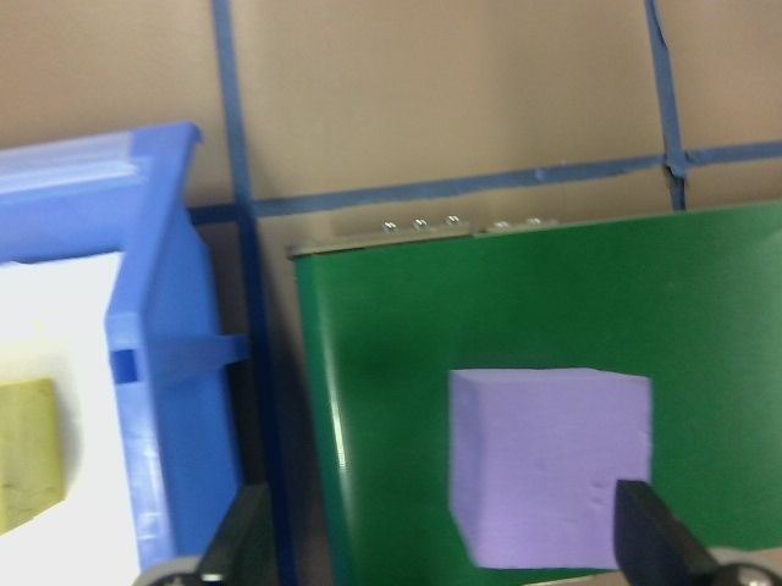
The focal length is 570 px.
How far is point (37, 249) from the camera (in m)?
0.27
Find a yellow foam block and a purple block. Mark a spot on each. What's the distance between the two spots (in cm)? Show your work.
Yellow foam block: at (31, 454), depth ≈ 24.8 cm
Purple block: at (544, 440), depth ≈ 19.1 cm
Gap across the image ≈ 21.2 cm
Depth gap = 24.8 - 19.1 = 5.7 cm
Total distance = √(gap across the image² + depth gap²) = √(21.2² + 5.7²) = 22.0 cm
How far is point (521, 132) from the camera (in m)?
0.32
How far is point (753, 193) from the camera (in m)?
0.32
